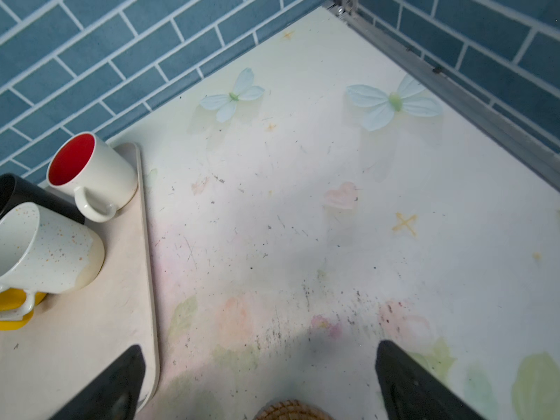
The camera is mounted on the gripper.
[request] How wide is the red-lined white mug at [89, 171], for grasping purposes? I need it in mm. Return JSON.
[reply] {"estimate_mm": 79}
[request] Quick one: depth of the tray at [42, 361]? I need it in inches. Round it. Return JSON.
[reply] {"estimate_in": 12}
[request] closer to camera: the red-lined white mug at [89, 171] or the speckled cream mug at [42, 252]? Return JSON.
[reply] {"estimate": "speckled cream mug"}
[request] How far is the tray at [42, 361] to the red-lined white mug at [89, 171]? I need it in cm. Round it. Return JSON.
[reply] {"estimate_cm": 24}
